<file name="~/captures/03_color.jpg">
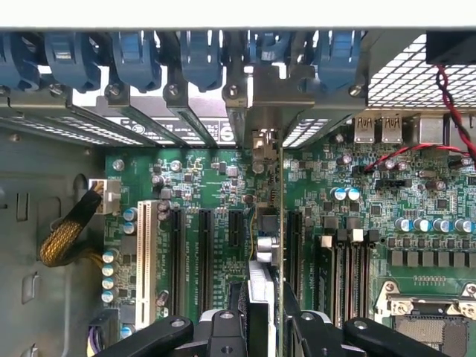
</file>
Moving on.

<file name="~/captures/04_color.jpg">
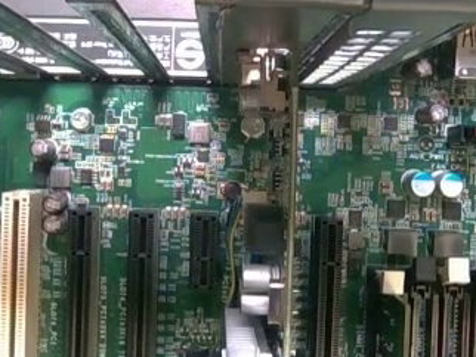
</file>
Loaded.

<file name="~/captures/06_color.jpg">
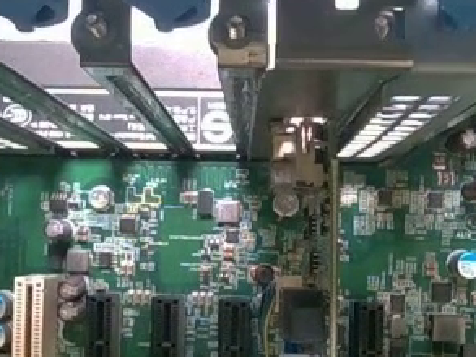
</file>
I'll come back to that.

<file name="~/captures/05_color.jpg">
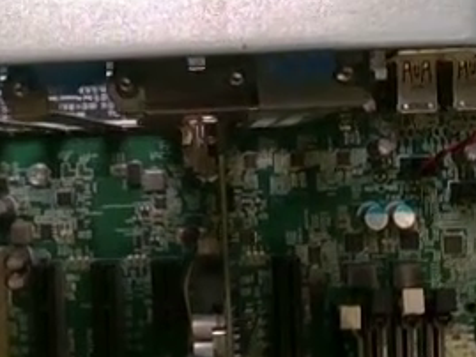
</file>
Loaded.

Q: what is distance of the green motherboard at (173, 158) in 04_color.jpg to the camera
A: 20.0 centimeters.
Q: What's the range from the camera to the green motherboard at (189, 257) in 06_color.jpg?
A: Depth: 20.2 centimeters.
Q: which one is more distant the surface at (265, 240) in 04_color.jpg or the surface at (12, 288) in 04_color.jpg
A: The farther one is the surface at (12, 288) in 04_color.jpg.
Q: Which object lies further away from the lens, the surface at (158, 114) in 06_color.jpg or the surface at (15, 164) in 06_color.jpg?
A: The surface at (15, 164) in 06_color.jpg, by depth.
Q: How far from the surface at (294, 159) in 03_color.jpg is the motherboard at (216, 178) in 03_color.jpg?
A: roughly 5.7 centimeters
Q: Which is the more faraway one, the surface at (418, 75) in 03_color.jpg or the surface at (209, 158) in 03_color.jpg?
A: That's the surface at (209, 158) in 03_color.jpg.
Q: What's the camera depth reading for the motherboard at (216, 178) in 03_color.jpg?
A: Close to 21.0 centimeters.
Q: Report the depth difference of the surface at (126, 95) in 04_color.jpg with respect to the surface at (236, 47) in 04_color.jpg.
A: Around 6.9 centimeters deeper.
